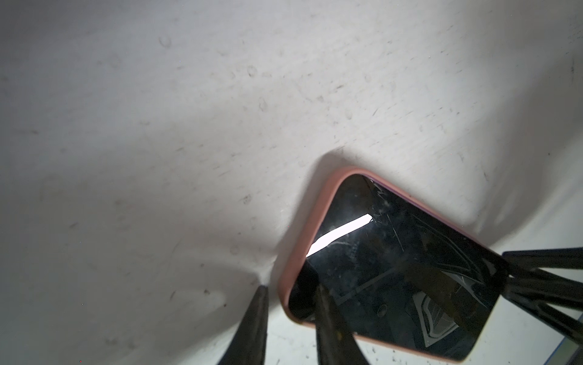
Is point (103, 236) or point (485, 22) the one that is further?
point (485, 22)

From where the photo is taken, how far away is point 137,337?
3.20 inches

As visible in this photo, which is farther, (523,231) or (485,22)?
(523,231)

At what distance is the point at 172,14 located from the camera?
7.1 centimetres

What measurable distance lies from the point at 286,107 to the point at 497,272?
0.16 meters

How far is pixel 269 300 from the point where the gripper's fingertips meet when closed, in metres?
0.01

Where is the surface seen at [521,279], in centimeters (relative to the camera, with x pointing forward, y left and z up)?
(12.2, -13.8, -5.7)

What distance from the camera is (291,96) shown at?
0.286ft

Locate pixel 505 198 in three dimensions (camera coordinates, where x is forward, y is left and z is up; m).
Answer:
(0.149, -0.157, -0.014)

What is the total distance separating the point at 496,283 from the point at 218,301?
0.552 feet

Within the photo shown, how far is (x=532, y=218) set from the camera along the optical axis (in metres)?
0.17

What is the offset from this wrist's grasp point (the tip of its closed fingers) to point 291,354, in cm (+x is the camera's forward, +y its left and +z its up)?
(1.3, -0.2, -3.5)

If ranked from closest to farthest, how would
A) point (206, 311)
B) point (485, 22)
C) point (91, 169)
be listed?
point (91, 169) < point (206, 311) < point (485, 22)

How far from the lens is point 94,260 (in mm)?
73

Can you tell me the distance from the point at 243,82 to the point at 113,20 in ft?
0.14

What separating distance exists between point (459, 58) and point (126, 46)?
16.1 centimetres

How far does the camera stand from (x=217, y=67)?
77mm

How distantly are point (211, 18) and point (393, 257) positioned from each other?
127mm

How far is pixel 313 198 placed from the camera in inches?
3.86

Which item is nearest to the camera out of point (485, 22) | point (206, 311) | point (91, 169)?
point (91, 169)

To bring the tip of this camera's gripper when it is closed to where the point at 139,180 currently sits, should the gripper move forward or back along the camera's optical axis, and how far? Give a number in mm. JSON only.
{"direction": "back", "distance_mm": 20}

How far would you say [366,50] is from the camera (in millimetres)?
96

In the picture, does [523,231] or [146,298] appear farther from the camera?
[523,231]

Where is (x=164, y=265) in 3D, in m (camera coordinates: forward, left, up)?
(0.081, 0.050, -0.033)

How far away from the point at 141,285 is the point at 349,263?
3.49 inches

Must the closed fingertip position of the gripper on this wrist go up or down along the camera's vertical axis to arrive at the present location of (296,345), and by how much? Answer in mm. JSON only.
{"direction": "down", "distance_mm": 31}

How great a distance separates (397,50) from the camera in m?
0.10
